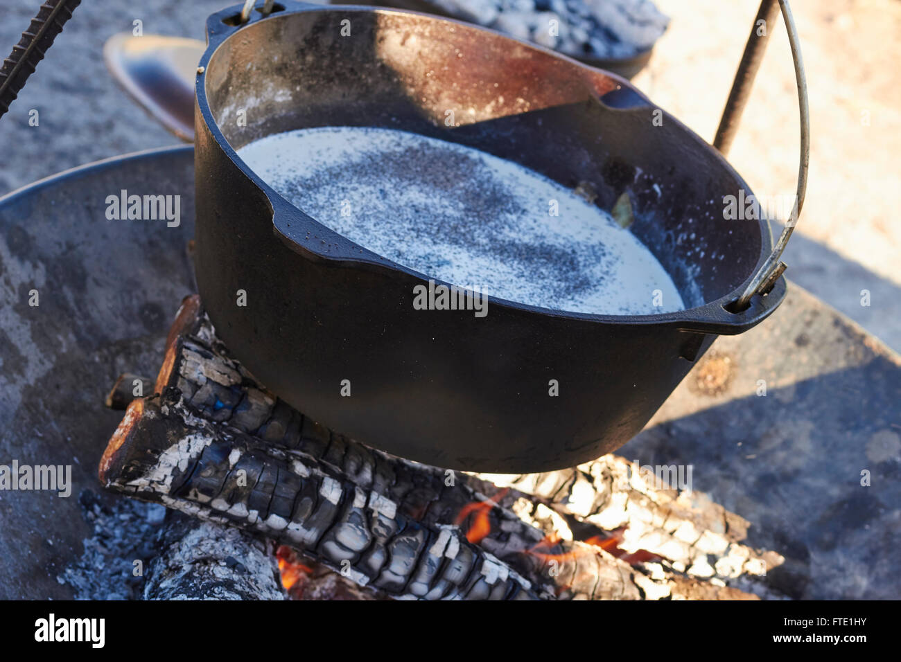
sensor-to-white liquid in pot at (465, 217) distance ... 66.7 centimeters
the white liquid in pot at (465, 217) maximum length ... 26.0 centimeters
